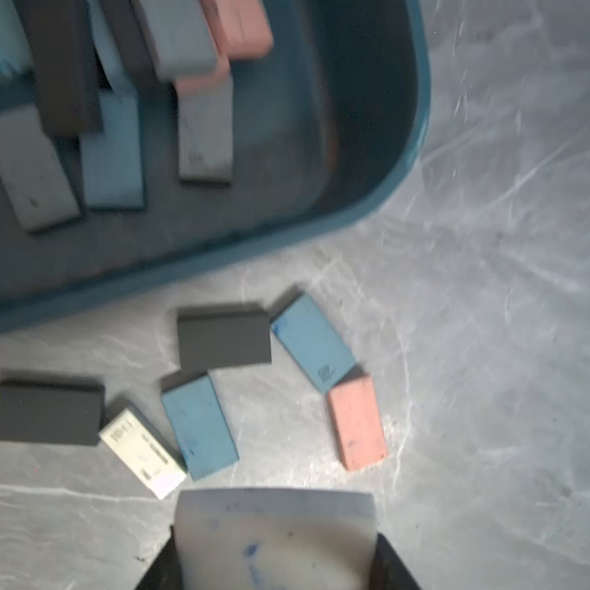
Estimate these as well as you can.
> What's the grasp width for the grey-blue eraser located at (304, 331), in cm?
2.5cm
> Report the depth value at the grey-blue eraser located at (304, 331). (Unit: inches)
7.8in
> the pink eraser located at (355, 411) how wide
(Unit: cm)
2.5cm
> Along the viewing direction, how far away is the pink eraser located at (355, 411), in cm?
20.7cm
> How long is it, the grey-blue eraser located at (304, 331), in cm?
4.4cm
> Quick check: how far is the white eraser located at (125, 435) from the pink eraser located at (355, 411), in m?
0.114m
